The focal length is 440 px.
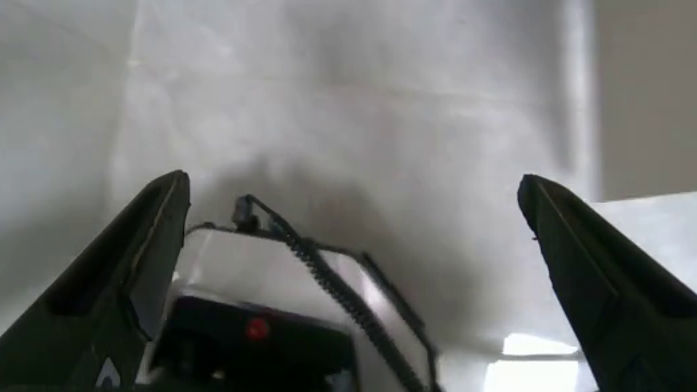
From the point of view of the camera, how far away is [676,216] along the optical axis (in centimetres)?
69.7

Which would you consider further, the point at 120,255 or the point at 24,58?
the point at 24,58

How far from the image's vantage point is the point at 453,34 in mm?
789

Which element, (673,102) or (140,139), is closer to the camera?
(673,102)

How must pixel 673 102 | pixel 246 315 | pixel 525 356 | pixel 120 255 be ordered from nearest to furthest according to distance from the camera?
pixel 120 255, pixel 673 102, pixel 246 315, pixel 525 356

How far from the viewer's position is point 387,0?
81.5cm

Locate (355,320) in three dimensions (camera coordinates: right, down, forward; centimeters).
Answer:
(0.8, 15.1, 52.8)

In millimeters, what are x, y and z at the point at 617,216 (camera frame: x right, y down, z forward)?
(427, 33, 714)

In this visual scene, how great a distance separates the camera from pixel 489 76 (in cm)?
77.1

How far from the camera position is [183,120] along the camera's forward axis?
890mm

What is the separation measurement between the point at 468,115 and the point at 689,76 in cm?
40.4

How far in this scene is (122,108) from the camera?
91.3cm

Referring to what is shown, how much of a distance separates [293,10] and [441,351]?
0.696m

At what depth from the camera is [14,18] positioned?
66.9cm

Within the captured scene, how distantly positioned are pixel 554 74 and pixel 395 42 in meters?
0.277

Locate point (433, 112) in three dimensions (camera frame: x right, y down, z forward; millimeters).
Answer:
(150, -149, 787)

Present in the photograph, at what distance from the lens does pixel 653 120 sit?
439 mm

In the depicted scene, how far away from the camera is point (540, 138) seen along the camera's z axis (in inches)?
29.36

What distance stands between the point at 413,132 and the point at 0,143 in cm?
69.1

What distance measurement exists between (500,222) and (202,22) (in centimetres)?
70.5

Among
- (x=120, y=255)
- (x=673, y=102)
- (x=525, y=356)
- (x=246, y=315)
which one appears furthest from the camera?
(x=525, y=356)

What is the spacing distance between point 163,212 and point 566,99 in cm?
77.7
